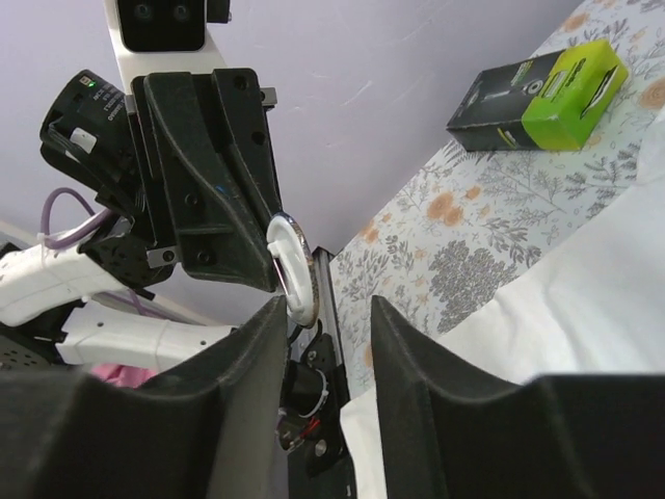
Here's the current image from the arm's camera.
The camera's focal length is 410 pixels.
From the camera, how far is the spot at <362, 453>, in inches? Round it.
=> From where the picture was taken, the spot at <362, 453> is about 18 inches away.
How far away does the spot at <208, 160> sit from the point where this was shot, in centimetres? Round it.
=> Along the camera's viewing axis, the spot at <208, 160> is 18 centimetres out.
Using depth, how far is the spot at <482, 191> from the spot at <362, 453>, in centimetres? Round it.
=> The straight-line distance between the spot at <482, 191> and the spot at <362, 453> is 34 centimetres.
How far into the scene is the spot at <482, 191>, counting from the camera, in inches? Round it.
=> The spot at <482, 191> is at a depth of 20 inches.
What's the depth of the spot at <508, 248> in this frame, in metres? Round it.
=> Seen from the camera, the spot at <508, 248> lies at a depth of 0.43 metres.
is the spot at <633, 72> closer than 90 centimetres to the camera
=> Yes.
